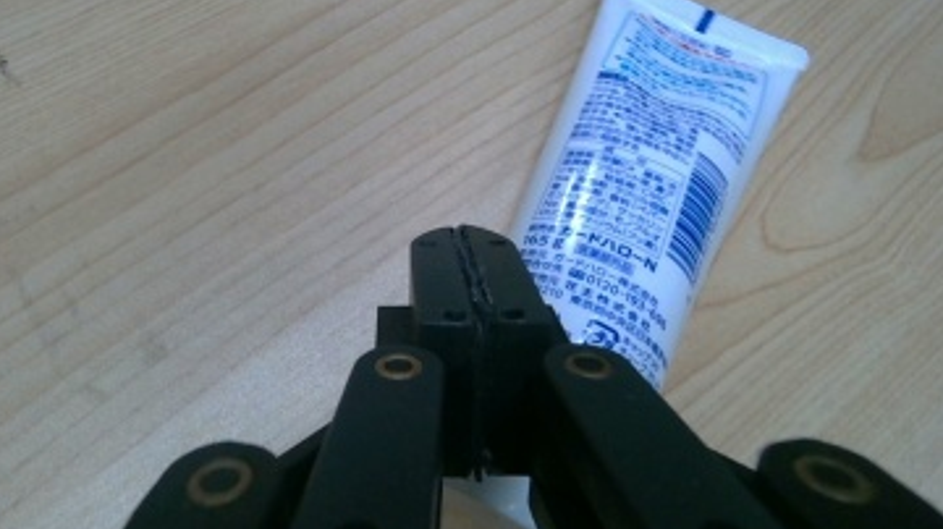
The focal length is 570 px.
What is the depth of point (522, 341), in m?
0.078
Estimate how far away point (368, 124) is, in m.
0.160
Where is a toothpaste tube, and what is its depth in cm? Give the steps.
Position in the image: (684, 77)
Endpoints: (552, 137), (731, 218)
Apparent size = √((731 − 552)² + (218 − 137)²) = 196 px
Real size ≈ 4.9 cm
Distance from the camera = focal length × real size / apparent size = 570 × 4.9 / 196 = 14.2 cm
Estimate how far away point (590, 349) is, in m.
0.076
